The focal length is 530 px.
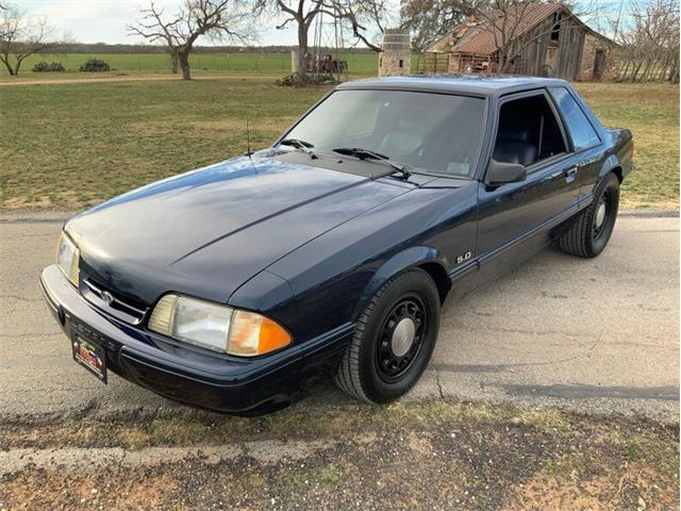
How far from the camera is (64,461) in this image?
2.30 m

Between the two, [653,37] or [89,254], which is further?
[653,37]

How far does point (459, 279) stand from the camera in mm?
2914

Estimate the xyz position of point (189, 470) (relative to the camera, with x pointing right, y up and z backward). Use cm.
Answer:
(-64, -90, -225)

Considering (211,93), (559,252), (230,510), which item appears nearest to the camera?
(230,510)

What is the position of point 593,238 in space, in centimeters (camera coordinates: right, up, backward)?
(215, 14, -455)

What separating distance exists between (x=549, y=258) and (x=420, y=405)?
2.55 meters

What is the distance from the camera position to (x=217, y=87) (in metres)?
29.8

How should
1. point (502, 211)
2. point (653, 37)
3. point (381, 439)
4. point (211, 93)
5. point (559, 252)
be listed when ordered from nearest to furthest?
1. point (381, 439)
2. point (502, 211)
3. point (559, 252)
4. point (211, 93)
5. point (653, 37)

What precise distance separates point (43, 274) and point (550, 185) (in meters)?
3.11

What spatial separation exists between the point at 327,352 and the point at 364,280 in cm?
34

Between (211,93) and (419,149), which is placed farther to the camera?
(211,93)

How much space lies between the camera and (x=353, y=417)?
258cm

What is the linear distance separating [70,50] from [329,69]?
4586 centimetres

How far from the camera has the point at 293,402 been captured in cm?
221

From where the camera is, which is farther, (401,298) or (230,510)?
(401,298)

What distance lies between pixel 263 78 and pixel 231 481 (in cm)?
4123

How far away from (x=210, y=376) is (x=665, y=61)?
38.9m

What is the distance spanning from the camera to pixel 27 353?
10.2 feet

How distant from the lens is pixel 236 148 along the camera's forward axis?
1013 centimetres

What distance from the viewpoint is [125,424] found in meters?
2.53

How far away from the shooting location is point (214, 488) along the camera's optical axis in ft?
7.08

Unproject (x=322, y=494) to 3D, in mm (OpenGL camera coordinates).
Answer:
(-70, -953, -2131)
